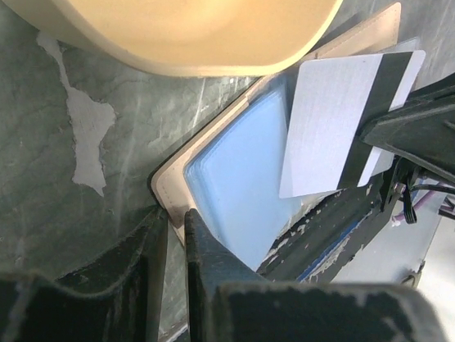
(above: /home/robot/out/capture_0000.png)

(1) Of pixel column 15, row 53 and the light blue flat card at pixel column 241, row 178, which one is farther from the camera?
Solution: The light blue flat card at pixel column 241, row 178
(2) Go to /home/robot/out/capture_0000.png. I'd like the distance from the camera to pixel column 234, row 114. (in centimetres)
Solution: 15.8 centimeters
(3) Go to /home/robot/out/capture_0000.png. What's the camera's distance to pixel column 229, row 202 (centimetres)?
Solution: 16.9 centimeters
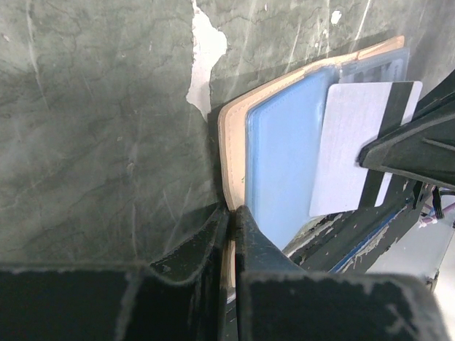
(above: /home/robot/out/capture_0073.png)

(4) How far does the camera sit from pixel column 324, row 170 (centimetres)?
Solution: 18.1 centimeters
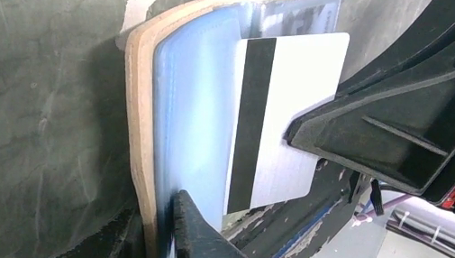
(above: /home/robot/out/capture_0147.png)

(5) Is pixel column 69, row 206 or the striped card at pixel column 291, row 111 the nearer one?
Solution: Pixel column 69, row 206
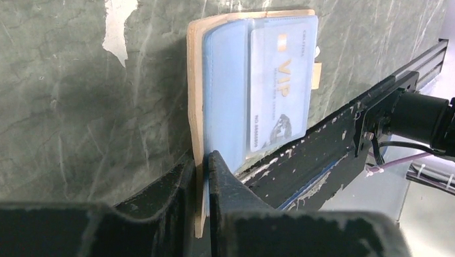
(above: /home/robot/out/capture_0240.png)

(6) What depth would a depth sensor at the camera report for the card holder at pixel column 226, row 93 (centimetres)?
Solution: 15.7 centimeters
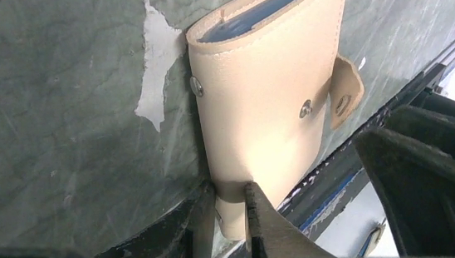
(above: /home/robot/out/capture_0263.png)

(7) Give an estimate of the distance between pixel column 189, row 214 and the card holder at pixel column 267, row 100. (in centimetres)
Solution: 5.0 centimeters
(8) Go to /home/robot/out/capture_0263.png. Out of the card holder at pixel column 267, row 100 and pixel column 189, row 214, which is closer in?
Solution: Pixel column 189, row 214
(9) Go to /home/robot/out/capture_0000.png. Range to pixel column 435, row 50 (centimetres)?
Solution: 33.7 centimeters
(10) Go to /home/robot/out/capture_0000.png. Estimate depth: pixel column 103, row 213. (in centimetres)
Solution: 12.8 centimeters
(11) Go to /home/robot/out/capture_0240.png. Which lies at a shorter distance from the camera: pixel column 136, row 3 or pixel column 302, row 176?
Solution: Pixel column 136, row 3
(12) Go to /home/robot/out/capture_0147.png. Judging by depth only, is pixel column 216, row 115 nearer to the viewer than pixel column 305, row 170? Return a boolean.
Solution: True
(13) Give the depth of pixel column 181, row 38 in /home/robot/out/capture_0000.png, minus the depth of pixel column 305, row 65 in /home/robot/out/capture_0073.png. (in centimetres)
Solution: -3.8 centimeters
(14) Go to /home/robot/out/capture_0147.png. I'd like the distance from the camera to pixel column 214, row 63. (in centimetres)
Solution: 14.6 centimeters
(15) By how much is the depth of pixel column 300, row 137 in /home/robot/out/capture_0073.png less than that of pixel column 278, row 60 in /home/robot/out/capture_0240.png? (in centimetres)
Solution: 3.5 centimeters
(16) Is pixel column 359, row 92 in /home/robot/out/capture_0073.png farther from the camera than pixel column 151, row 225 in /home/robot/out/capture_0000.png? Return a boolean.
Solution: True
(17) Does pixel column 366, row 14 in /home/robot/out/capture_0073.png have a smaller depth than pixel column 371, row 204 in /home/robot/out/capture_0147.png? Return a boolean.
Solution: True
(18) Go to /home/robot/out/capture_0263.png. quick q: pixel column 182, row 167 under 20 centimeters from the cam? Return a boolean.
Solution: True
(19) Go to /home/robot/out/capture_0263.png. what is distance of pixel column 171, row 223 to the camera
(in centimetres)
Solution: 9.7 centimeters
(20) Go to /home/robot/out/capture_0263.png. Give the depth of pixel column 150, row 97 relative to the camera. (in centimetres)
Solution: 11.2 centimeters
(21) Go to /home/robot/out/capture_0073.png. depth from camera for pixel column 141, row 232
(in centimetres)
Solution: 12.6 centimeters
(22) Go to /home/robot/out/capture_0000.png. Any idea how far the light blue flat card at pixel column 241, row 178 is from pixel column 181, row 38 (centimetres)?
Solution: 7.5 centimeters
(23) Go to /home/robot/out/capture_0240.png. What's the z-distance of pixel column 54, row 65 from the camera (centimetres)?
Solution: 11.1 centimeters
